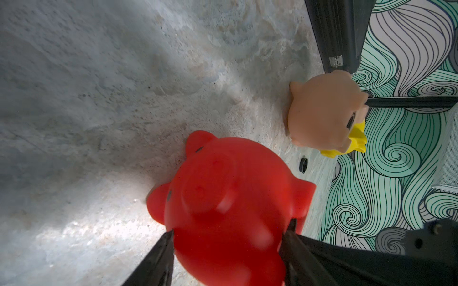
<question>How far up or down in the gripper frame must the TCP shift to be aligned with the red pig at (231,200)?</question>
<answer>It's 2.2 centimeters up.</answer>
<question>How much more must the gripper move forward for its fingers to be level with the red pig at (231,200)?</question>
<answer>Something like 0.5 centimeters.</answer>
